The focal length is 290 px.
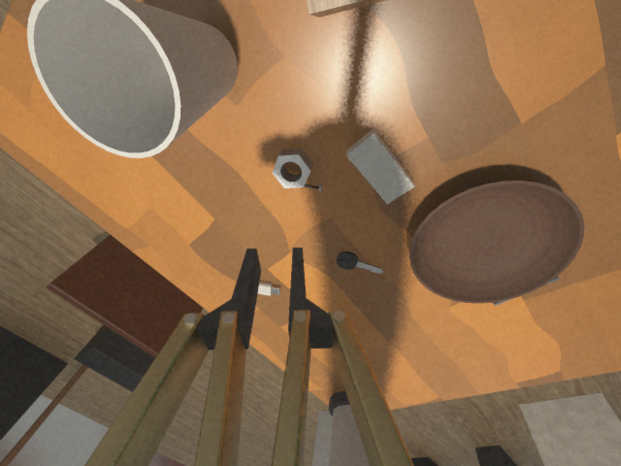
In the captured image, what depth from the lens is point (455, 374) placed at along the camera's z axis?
0.433 metres

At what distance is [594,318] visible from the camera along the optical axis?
0.331 metres

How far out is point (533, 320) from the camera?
0.347 meters

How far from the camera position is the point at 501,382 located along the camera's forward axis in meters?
0.427

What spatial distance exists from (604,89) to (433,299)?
0.799 feet

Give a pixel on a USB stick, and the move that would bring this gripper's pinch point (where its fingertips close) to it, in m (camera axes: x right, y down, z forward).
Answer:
(268, 288), offset (-0.037, 0.059, 0.223)

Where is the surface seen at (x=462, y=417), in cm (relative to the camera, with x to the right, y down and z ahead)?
(111.0, 135.1, 208.4)

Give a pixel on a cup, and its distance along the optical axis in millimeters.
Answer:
(128, 71), 196 millimeters

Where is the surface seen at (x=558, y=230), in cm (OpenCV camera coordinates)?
(22.4, -0.2, 25.7)

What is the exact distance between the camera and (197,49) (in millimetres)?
167

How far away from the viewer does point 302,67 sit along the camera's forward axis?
8.99 inches

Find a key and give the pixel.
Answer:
(353,262)

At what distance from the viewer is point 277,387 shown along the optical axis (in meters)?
2.246

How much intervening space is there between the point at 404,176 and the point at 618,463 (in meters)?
2.272

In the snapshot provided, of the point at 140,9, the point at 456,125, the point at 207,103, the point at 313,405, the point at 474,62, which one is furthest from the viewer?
the point at 313,405

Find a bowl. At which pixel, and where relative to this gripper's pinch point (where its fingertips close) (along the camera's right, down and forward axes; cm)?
(497,242), offset (20.6, -0.5, 13.9)

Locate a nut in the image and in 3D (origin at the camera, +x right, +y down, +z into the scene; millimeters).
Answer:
(288, 177), at (-21, -54, 276)

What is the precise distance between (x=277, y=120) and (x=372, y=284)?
21.9cm

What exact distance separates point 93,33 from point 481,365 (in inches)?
21.31

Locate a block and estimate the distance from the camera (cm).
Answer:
[379,167], 25.0 cm

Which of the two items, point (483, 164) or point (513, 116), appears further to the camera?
point (483, 164)

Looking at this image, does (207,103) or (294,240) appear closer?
(207,103)

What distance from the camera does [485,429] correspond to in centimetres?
213.0
